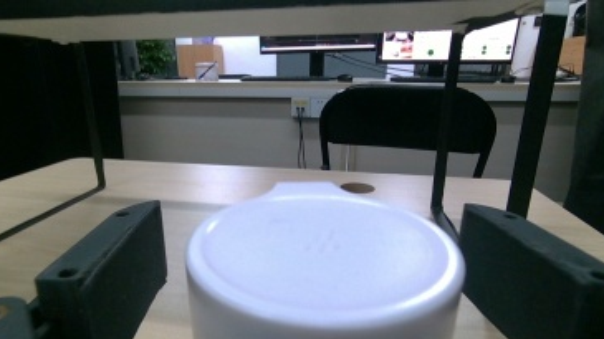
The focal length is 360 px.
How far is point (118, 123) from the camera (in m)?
1.475
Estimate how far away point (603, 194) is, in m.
1.120
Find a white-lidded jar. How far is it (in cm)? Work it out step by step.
Location: (325, 272)
Endpoints: (189, 289), (460, 289)
Apparent size = 460 - 189 = 271 px
Real size: about 5.2 cm
Depth = focal length * real size / apparent size = 360 * 5.2 / 271 = 6.9 cm
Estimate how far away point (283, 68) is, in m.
4.343
